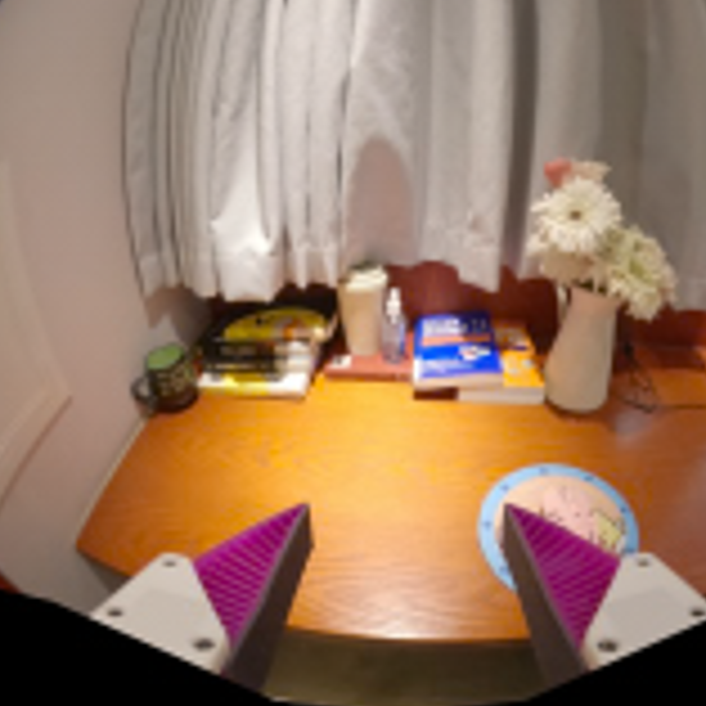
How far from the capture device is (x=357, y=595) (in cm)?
37.5

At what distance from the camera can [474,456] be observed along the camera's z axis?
528mm

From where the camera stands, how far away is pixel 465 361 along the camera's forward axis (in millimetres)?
627

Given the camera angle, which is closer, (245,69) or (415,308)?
(245,69)

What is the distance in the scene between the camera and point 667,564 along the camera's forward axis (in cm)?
31.3

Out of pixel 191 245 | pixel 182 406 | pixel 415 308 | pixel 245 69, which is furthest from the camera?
pixel 415 308

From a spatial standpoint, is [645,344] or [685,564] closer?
[685,564]

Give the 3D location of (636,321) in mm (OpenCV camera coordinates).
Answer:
(611, -72, 694)

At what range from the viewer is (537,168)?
503 millimetres

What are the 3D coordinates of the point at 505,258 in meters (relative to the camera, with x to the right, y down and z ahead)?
(0.267, -0.170, 0.647)

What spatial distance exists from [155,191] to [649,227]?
35.03 inches

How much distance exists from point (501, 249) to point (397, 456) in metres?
0.335

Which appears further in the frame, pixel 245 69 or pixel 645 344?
pixel 645 344

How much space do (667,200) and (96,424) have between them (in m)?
1.027

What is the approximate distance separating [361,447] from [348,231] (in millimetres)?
323

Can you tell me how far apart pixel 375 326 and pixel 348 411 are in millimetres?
158

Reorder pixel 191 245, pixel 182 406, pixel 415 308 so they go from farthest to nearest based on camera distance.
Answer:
pixel 415 308 > pixel 182 406 > pixel 191 245

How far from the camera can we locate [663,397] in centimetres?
56.5

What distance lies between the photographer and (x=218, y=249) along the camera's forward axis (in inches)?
21.77

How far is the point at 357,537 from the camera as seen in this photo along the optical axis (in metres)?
0.441

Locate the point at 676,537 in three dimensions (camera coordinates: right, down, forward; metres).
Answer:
(0.418, 0.248, 0.338)

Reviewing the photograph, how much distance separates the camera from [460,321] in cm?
74.3

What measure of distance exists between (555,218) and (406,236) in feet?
0.897
